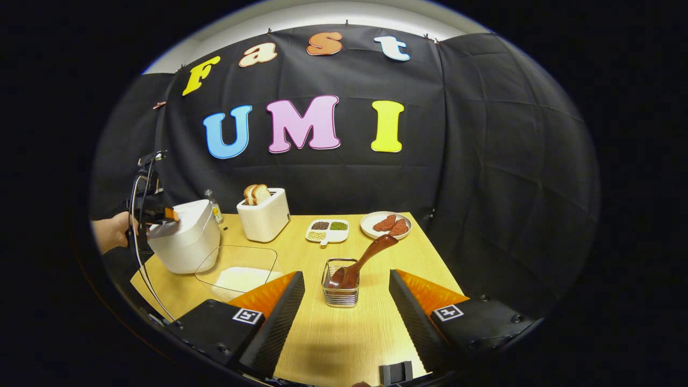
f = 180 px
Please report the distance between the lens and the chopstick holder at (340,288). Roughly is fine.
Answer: around 299 mm
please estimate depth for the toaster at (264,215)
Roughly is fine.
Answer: around 548 mm
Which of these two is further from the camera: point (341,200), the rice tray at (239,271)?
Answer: point (341,200)
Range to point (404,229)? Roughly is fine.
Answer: around 612 mm
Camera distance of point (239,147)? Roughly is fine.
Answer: around 735 mm
